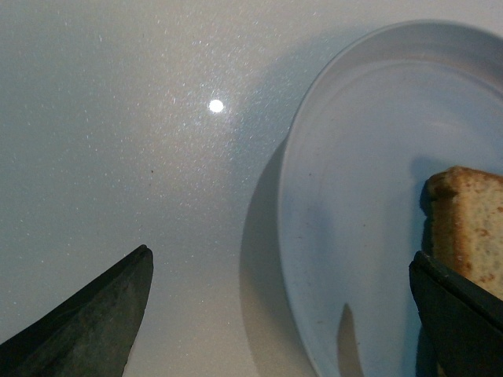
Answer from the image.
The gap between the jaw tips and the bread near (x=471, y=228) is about 0.090 metres.
